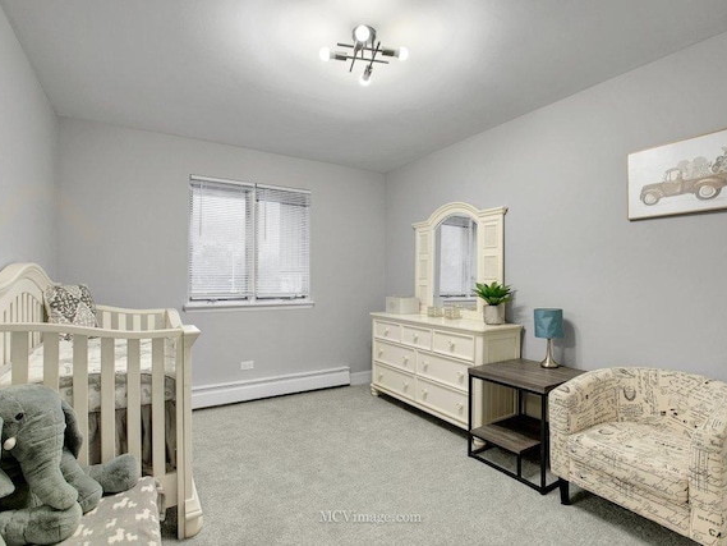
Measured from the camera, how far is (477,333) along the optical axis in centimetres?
279

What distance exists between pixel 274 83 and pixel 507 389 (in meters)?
2.76

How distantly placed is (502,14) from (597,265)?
1.64 m

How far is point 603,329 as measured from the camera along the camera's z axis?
2482 millimetres

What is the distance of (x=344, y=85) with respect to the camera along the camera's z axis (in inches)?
102

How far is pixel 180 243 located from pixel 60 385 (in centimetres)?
211

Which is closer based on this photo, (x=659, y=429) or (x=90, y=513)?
(x=90, y=513)

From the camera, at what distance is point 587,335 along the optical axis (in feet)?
8.44

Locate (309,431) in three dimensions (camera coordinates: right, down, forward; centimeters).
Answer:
(-42, 125, 306)

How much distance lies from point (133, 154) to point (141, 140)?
5.7 inches

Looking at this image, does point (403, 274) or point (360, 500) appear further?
point (403, 274)

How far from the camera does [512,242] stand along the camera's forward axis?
122 inches

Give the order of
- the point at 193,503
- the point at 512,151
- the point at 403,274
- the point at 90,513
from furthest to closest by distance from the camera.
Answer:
1. the point at 403,274
2. the point at 512,151
3. the point at 193,503
4. the point at 90,513

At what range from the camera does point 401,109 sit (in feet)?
9.67

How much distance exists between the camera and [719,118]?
6.55 feet

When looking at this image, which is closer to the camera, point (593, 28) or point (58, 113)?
point (593, 28)

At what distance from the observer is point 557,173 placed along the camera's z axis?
277cm

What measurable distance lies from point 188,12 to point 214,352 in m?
2.79

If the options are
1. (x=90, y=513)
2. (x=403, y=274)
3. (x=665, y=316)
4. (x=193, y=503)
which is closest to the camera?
(x=90, y=513)

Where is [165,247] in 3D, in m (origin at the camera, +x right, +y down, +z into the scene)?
(-1.80, -0.23, 3.54)

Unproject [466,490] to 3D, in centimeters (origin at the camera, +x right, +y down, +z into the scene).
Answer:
(59, 124, 219)

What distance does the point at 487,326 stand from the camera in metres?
2.93

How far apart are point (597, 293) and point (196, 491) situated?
267 centimetres
